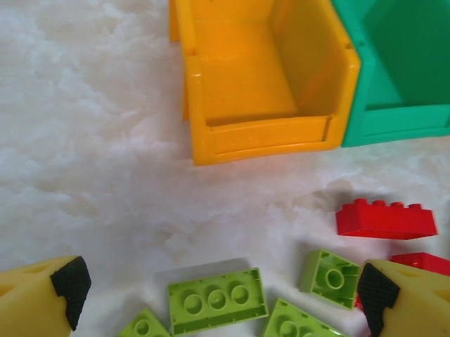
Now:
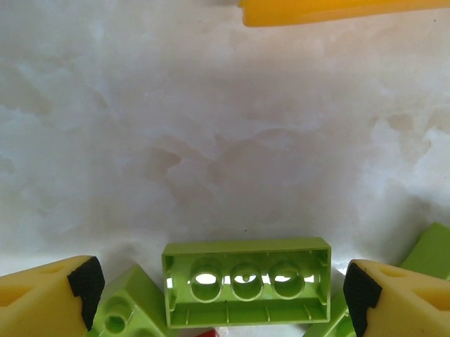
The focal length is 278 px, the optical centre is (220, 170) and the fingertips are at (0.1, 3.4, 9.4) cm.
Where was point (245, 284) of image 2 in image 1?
[216, 301]
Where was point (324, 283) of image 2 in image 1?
[260, 290]
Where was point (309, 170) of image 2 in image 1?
[241, 233]
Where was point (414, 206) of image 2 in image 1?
[300, 246]
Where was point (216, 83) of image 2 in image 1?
[187, 194]
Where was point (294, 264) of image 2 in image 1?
[241, 282]
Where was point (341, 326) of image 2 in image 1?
[275, 319]
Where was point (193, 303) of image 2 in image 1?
[186, 322]
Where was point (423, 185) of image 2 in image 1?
[300, 234]
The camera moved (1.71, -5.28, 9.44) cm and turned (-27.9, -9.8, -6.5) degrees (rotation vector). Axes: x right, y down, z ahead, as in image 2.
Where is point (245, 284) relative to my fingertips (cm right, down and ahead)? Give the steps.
Same point in image 1: (216, 301)
Lens distortion: small
With the camera's turn undone = (216, 301) rotated by (27.9, 9.8, 6.5) degrees = (257, 159)
Parallax in y = 159 - 284 = -125 px
Pixels from centre = 159 - 170 = -11 px
Depth = (focal length · move down - pixels from centre · move ahead) / parallax = (278 · (-5.28) - (-11) · 9.44) / (-125) = (-1467.84 - (-103.84)) / (-125) = -1364 / (-125) = 10.9 cm
Right of the camera = (x - centre x) · depth / focal length = (245 - 220) · 10.9 / 278 = 1.0 cm
Down from the camera = (y - centre y) · depth / focal length = (284 - 170) · 10.9 / 278 = 4.5 cm
From the fingertips = (right, down, depth) - fingertips = (1.0, 4.5, 10.9) - (0.1, 3.4, 9.4) = (0.9, 1.1, 1.5) cm
Would closing now pinch that exact spot? maybe
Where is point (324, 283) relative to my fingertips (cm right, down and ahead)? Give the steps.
Same point in image 1: (260, 290)
Lens distortion: small
With the camera's turn undone = (260, 290) rotated by (27.9, 9.8, 6.5) degrees = (300, 156)
Parallax in y = 156 - 283 = -127 px
Pixels from centre = 156 - 170 = -14 px
Depth = (focal length · move down - pixels from centre · move ahead) / parallax = (278 · (-5.28) - (-14) · 9.44) / (-127) = (-1467.84 - (-132.16)) / (-127) = -1335.68 / (-127) = 10.5 cm
Right of the camera = (x - centre x) · depth / focal length = (324 - 220) · 10.5 / 278 = 3.9 cm
Down from the camera = (y - centre y) · depth / focal length = (283 - 170) · 10.5 / 278 = 4.3 cm
From the fingertips = (right, down, depth) - fingertips = (3.9, 4.3, 10.5) - (0.1, 3.4, 9.4) = (3.8, 0.9, 1.1) cm
Would closing now pinch that exact spot? maybe
